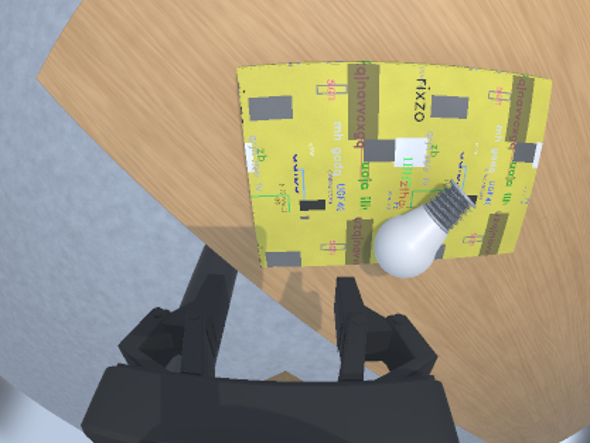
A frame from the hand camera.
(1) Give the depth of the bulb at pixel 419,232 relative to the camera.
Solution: I'd say 196 millimetres.
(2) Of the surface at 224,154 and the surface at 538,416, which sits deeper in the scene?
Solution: The surface at 538,416 is further.
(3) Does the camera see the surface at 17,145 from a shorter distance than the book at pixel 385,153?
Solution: No
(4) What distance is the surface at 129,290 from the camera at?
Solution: Maybe 1544 millimetres.
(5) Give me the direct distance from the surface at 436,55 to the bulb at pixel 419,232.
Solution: They're about 114 millimetres apart.
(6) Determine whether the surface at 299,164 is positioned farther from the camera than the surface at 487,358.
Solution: No
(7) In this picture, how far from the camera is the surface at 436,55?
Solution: Approximately 181 millimetres.
